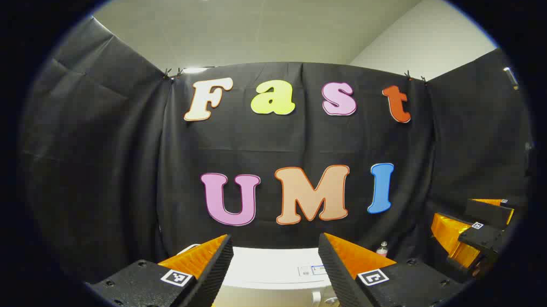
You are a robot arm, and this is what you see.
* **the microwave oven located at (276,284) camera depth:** 33 centimeters.
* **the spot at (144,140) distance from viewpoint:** 76 centimeters.
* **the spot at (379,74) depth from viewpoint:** 81 centimeters.
